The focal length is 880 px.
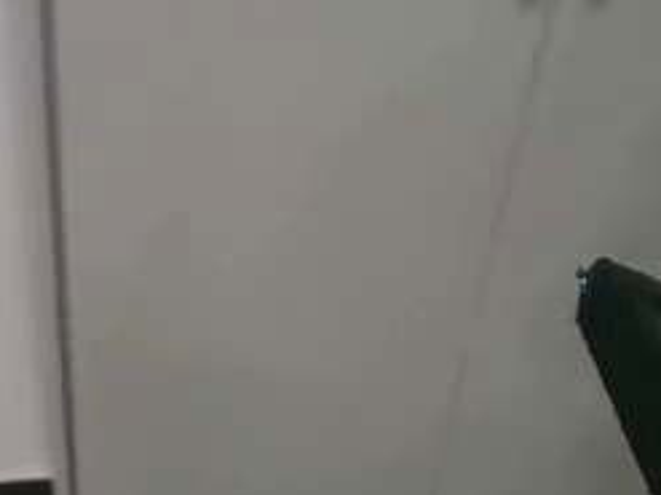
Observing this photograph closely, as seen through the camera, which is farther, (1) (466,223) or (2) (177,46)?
(1) (466,223)

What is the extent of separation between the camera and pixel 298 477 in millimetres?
518

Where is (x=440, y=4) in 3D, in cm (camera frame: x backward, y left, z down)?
(-40.5, -4.6, -10.7)

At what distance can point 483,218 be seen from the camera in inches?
18.50

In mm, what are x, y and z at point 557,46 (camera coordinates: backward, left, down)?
(-436, -103, -93)

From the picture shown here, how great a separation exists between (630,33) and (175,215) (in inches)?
9.12

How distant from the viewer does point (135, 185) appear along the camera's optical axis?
38.7 centimetres

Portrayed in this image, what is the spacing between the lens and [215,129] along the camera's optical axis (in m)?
0.390

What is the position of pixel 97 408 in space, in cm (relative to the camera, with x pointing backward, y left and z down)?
(-43.8, 12.1, 8.3)

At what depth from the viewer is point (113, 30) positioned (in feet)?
1.155

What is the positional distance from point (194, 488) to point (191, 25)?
26.5 centimetres

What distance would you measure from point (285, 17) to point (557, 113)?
15.2cm

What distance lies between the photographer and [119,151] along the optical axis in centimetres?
37.7

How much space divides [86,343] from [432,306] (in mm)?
188

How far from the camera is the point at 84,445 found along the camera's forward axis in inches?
17.57

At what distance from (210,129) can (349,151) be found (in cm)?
7.0

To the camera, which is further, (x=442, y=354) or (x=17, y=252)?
(x=17, y=252)

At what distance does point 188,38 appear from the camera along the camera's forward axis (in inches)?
14.43

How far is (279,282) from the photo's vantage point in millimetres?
443

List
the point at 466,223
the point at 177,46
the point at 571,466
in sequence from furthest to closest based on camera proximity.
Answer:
the point at 571,466
the point at 466,223
the point at 177,46

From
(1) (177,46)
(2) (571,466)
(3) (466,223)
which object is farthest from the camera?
(2) (571,466)

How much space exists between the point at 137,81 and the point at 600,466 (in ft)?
1.342
